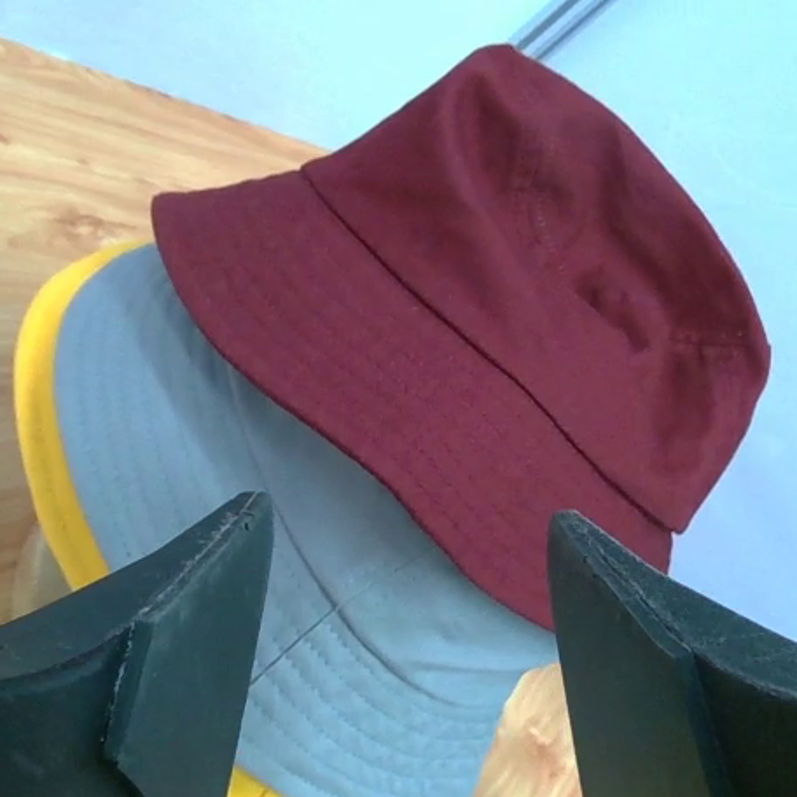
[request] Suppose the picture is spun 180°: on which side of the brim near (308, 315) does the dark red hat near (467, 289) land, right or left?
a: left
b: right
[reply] a: left
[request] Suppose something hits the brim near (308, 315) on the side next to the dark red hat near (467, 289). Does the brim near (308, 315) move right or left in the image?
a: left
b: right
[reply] a: left
